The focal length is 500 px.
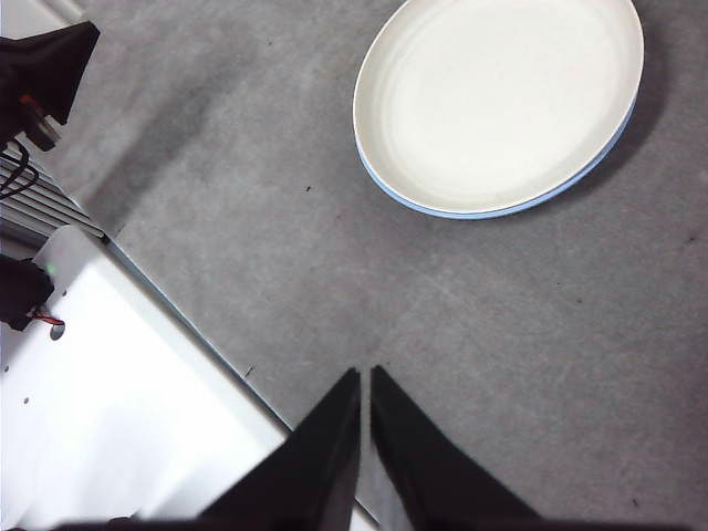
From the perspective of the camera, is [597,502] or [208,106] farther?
[208,106]

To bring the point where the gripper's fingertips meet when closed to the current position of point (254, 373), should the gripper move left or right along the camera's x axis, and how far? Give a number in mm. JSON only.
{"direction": "left", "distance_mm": 84}

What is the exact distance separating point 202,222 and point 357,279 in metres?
0.17

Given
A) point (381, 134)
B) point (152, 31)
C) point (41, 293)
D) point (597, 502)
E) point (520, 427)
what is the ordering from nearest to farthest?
point (597, 502), point (520, 427), point (381, 134), point (41, 293), point (152, 31)

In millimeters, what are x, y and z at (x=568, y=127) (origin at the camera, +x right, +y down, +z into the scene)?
(139, -93, 341)

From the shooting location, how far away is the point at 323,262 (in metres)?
0.39

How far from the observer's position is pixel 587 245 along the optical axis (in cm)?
32.0

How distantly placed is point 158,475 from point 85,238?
9.98 inches

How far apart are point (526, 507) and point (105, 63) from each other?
2.246ft

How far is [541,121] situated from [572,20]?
0.264 feet

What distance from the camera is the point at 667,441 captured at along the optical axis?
0.27m

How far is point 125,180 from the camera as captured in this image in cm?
51.8

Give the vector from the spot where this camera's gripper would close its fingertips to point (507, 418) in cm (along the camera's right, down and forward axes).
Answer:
(8.7, 6.5, 18.3)

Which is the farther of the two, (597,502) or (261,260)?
(261,260)

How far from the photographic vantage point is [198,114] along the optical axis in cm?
50.6

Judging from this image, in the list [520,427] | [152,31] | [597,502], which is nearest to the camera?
[597,502]

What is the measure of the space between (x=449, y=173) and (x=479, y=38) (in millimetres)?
117

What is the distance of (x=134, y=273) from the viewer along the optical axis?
0.47 metres

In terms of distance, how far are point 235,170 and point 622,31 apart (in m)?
0.33

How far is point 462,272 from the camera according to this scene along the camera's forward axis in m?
0.35

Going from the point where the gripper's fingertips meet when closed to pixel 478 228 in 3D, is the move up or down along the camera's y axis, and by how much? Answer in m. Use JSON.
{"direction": "up", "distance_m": 0.055}

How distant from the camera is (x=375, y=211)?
0.39 metres

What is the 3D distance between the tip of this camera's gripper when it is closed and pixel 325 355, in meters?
0.25

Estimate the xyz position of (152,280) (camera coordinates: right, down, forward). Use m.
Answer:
(-0.193, 0.015, 0.459)

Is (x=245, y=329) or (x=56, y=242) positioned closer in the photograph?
(x=245, y=329)

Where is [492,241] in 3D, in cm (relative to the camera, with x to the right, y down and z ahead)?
(9.0, -1.5, 34.6)

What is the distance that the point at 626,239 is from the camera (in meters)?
0.31
